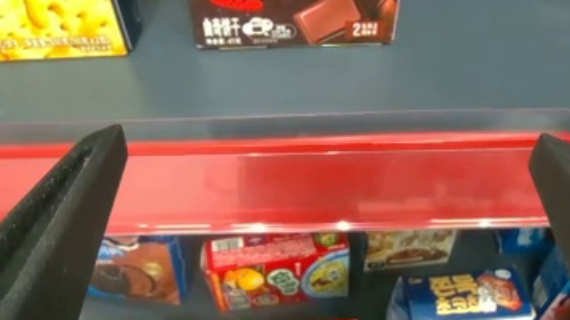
farther from viewpoint point column 550, row 268 vs point column 187, row 99: Point column 550, row 268
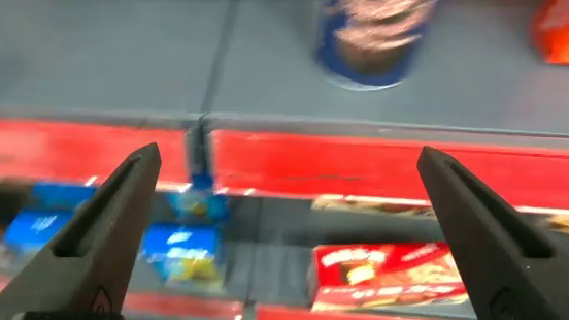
farther from viewpoint point column 290, row 71 vs point column 80, row 221: Point column 290, row 71
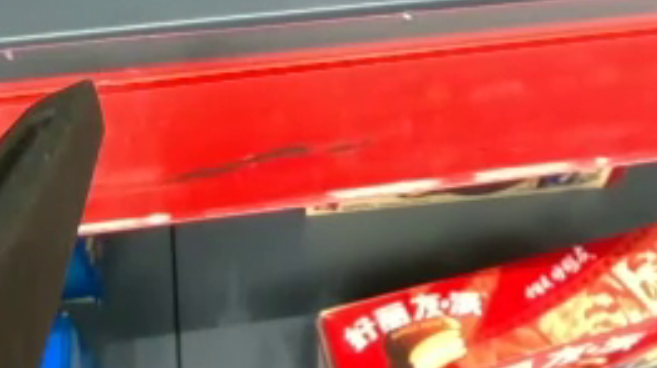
farther from viewpoint point column 550, row 191 vs point column 53, row 176: Point column 550, row 191
